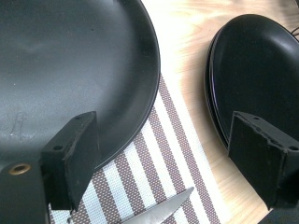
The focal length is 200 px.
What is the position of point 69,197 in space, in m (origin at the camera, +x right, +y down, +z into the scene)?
(-0.027, 0.029, 0.068)

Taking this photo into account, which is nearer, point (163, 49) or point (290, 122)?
point (163, 49)

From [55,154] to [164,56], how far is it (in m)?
0.180

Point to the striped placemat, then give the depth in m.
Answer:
(170, 154), 0.199 m

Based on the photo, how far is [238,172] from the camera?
0.234m

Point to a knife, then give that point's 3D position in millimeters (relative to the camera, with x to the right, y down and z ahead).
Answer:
(161, 212), at (10, 90, 181)

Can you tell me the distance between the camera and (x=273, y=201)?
0.073 metres

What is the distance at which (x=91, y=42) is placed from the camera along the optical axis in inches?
6.98

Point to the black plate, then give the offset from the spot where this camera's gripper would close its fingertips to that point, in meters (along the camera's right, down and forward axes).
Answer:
[30, 70], offset (-0.098, -0.039, 0.038)

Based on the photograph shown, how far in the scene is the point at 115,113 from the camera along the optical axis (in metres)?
0.168

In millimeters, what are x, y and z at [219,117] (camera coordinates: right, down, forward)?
(64, 5, 188)

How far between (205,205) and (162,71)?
14.4 centimetres

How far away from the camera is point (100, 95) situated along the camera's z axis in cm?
17.1

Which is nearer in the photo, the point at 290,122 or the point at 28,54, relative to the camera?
the point at 28,54

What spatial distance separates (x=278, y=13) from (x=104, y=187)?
0.392 metres

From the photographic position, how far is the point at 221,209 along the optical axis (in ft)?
0.696

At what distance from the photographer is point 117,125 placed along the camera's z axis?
16.2 centimetres

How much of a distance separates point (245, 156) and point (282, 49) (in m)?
0.263

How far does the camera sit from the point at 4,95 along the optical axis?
0.141m

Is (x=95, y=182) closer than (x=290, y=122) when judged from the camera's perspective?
Yes
